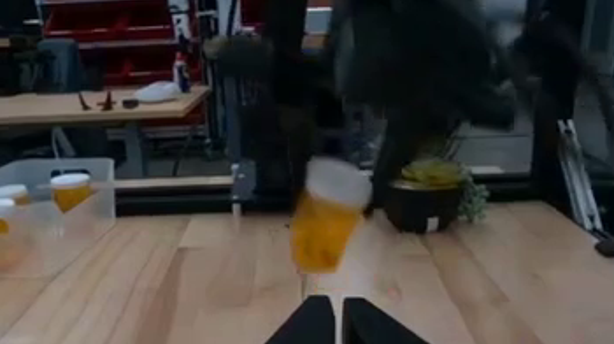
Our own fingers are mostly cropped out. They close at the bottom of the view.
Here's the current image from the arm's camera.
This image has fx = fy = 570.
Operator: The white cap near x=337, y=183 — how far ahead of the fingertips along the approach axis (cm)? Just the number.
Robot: 25
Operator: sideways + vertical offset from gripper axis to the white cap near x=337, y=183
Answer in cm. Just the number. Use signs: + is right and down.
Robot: [2, 4]
